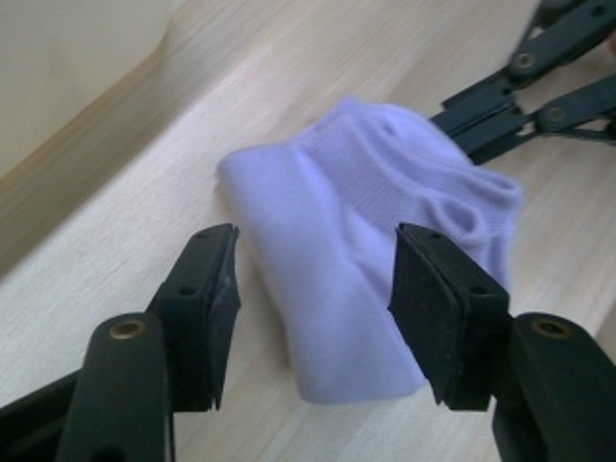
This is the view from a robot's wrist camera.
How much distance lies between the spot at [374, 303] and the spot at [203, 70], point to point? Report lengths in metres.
approx 0.111 metres
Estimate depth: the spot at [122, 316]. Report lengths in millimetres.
Estimated at 69 millimetres.
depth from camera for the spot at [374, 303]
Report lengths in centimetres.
It's about 12.1 centimetres away.
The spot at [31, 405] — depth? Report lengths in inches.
I'd estimate 2.3 inches.
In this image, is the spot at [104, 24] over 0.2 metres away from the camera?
no
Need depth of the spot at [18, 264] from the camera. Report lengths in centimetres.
13.0 centimetres, roughly.
